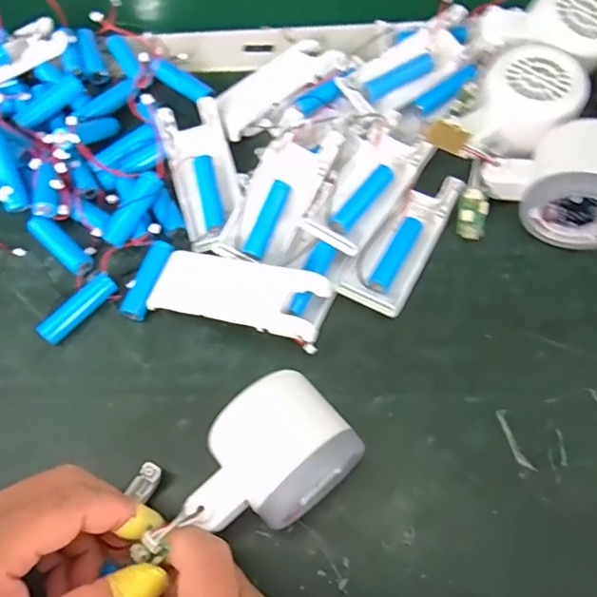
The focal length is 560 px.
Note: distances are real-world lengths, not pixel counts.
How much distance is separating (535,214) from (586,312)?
2.52 inches

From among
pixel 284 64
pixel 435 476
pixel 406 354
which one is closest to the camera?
pixel 435 476

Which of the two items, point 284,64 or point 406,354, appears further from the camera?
point 284,64

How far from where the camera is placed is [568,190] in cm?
30.9

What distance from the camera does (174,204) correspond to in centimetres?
35.4

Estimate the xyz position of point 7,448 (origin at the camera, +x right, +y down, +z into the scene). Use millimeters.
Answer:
(-163, 84, 312)

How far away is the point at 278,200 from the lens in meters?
0.343

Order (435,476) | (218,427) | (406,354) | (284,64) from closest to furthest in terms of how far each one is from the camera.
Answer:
(218,427), (435,476), (406,354), (284,64)

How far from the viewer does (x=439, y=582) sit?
0.886ft

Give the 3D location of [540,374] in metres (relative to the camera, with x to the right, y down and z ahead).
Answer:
(0.136, 0.042, 0.312)

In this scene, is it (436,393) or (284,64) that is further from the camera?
(284,64)

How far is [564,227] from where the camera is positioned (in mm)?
335

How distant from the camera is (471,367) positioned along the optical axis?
0.316 m

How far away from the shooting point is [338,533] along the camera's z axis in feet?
0.923

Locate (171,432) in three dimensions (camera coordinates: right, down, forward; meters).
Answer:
(-0.070, 0.074, 0.308)

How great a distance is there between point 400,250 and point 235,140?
0.450ft

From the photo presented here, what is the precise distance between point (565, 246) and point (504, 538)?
0.573 feet

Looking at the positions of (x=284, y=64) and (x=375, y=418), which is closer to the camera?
(x=375, y=418)

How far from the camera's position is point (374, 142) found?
1.185 feet

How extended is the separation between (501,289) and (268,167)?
16.2cm

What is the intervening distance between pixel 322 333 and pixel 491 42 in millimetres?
218

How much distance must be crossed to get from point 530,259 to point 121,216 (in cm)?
25.3

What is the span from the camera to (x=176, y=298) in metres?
0.329
